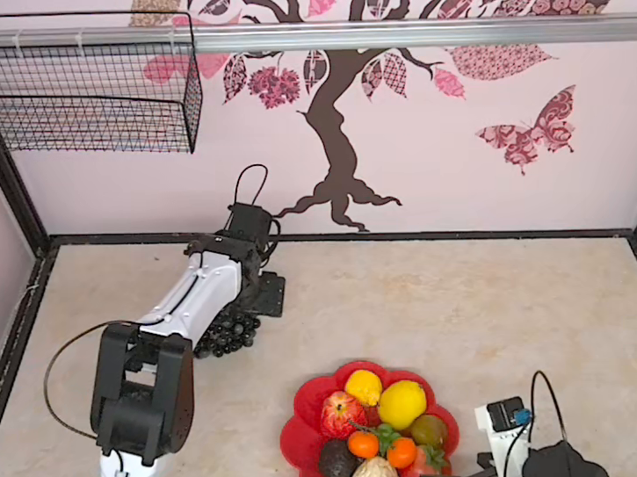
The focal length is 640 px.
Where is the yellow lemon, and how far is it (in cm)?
(402, 403), 93.2 cm
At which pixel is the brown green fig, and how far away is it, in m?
(428, 430), 0.908 m
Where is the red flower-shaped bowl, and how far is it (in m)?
(301, 439), 0.937 m
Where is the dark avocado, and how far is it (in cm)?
(336, 458), 86.8 cm
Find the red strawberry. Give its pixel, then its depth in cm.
(430, 460), 87.4 cm
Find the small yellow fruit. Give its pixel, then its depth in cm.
(363, 383), 96.1 cm
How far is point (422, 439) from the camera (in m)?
0.90
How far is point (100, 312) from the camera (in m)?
1.13
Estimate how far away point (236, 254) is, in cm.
80.5
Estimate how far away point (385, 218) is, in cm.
123.9
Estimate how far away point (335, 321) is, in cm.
111.9
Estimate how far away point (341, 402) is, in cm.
92.6
